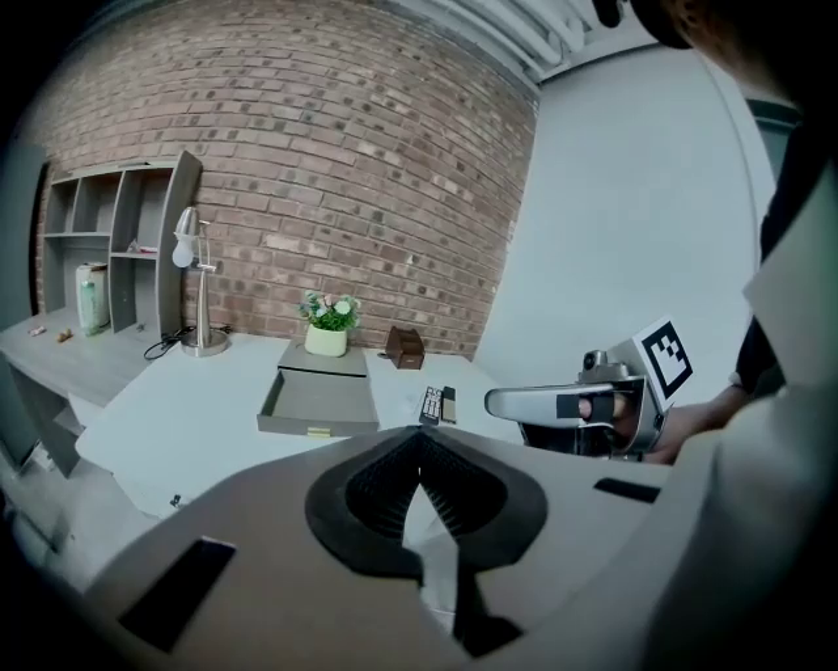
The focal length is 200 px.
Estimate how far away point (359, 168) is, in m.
0.580
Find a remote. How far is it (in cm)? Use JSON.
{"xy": [432, 406], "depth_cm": 51.7}
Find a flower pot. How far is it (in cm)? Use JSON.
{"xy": [327, 344], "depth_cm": 54.7}
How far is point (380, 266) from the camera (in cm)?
74.2
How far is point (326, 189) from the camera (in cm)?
56.5
